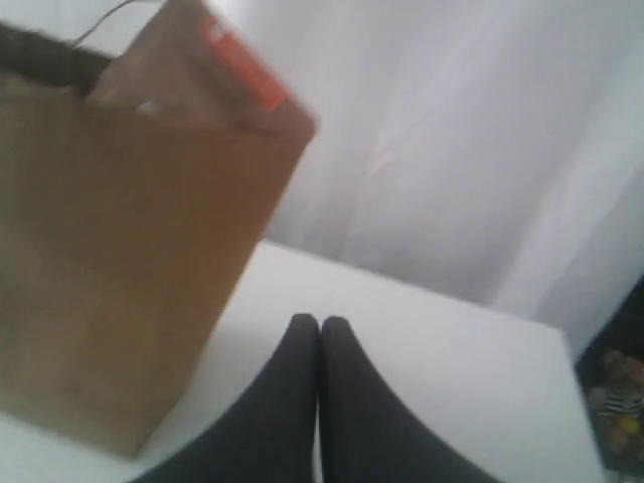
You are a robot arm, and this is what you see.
what is distance of the bag at pixel 122,243 to the camera
A) 158 mm
B) 310 mm
Answer:
B
what is distance of the white curtain at pixel 483,132 to the camera
A) 625 mm
B) 323 mm
Answer:
A
what is distance of pixel 471,155 to the camera
A) 643 mm
B) 296 mm
Answer:
A
